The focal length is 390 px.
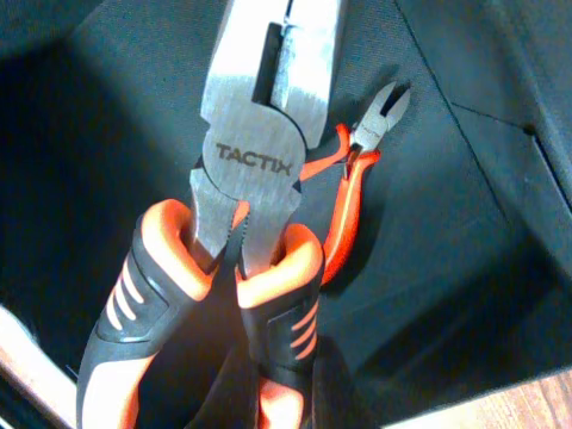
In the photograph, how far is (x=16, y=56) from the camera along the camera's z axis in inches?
6.58

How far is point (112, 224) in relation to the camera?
0.688ft

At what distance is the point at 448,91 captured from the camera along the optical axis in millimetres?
157

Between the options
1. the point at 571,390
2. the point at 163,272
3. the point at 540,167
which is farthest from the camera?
the point at 571,390

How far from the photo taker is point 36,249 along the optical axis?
165 millimetres

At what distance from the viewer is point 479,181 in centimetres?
17.7

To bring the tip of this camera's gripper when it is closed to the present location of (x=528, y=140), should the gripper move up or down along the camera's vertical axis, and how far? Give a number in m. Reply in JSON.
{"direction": "up", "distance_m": 0.055}

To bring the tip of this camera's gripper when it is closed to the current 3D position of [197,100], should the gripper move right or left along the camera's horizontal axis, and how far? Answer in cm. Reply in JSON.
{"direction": "left", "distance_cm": 4.1}

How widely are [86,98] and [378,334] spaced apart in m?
0.184

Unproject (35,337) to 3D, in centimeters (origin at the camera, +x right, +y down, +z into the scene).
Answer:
(-9.4, 4.6, 14.3)

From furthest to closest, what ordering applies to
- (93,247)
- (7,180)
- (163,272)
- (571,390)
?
(571,390), (93,247), (7,180), (163,272)

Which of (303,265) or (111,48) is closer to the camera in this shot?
(303,265)

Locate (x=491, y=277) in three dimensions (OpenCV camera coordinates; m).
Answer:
(0.096, 0.029, 0.179)

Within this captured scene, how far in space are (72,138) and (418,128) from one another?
0.171 metres

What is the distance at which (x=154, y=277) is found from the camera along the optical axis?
85 mm

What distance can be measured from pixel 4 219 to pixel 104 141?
0.194ft

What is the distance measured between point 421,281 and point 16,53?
0.217 metres

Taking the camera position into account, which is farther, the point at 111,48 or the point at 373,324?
the point at 373,324

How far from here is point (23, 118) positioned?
191 millimetres

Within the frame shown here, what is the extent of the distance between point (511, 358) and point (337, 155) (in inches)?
4.00

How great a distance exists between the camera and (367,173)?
18.3 cm

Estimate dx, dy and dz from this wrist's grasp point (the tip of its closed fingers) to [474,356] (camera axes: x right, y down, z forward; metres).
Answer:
(0.073, 0.020, 0.053)

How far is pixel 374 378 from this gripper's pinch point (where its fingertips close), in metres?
0.088

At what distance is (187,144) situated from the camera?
0.623 feet

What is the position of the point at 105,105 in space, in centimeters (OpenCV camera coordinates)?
(-8.8, -5.3, 18.8)

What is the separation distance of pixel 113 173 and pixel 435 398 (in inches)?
7.10
